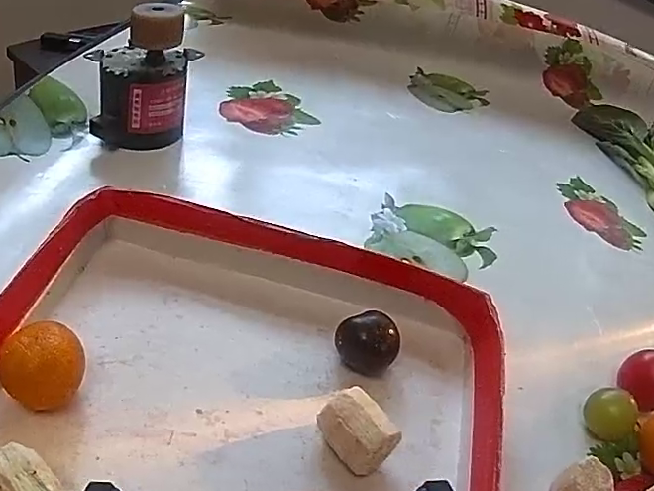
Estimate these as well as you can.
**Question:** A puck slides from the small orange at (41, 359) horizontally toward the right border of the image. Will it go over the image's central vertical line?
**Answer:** Yes.

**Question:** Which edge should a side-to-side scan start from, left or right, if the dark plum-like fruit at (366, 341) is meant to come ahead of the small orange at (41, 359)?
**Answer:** Right.

